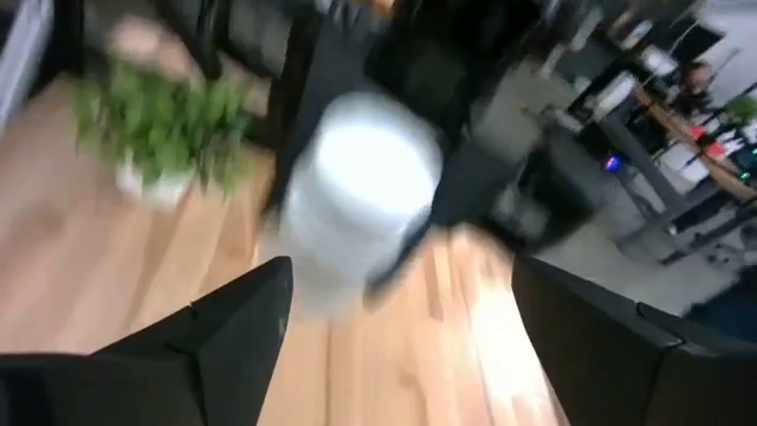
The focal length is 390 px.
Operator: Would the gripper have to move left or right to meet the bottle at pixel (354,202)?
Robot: left
